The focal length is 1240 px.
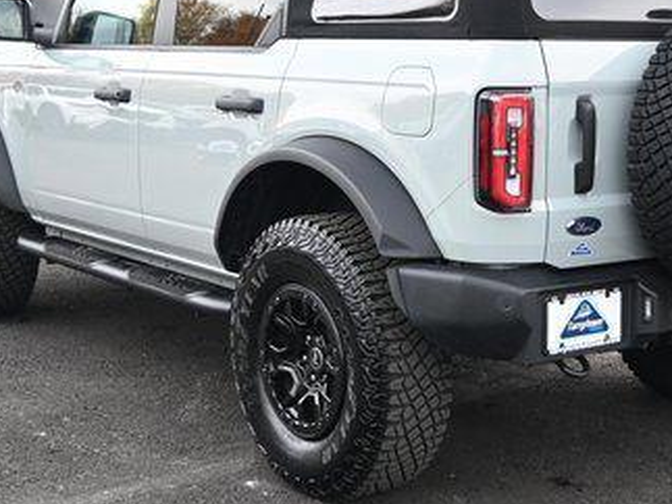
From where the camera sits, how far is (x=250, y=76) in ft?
13.9

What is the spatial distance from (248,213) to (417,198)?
3.08 feet

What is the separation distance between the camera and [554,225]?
3.46 m

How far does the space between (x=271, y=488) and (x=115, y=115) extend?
1735 millimetres

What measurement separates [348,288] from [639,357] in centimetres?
174

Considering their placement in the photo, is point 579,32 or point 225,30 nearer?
point 579,32

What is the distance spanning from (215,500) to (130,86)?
176 cm

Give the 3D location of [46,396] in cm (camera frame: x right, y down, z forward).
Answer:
(-114, 57, 505)

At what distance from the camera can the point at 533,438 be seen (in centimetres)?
451

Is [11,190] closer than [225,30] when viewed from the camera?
No

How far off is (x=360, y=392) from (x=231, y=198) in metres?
0.95

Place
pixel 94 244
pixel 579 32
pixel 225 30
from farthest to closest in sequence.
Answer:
pixel 94 244 > pixel 225 30 > pixel 579 32

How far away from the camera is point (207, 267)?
4719 millimetres

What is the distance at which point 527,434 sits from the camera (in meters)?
4.56

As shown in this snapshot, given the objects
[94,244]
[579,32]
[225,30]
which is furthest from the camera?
[94,244]

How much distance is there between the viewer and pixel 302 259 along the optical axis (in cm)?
382

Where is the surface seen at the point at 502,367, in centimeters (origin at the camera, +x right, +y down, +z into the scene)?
(72, 50, 537)

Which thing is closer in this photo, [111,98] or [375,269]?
[375,269]

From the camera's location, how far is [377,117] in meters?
3.70

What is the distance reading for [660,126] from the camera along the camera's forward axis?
11.1 feet

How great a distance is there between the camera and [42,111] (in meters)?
5.54

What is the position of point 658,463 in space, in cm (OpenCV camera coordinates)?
(111, 73, 425)

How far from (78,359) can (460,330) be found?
8.50 feet
